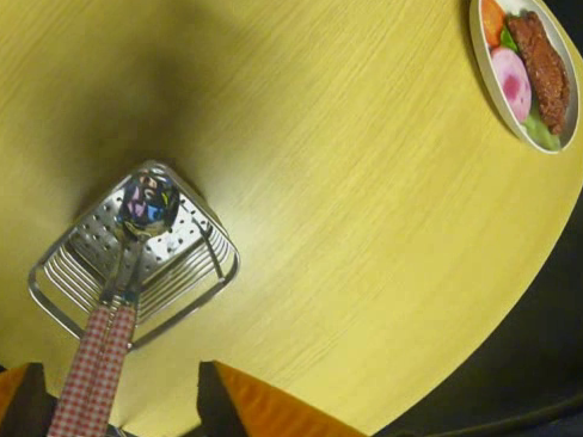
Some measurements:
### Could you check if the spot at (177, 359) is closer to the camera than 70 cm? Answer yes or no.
Yes.

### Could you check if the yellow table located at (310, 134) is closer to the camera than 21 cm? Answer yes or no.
No.

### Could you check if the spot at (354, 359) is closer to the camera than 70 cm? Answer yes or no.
Yes.

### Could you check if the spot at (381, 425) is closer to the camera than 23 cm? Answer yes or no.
No.

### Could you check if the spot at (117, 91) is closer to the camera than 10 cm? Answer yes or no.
No.

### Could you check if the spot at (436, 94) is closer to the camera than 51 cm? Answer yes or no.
Yes.

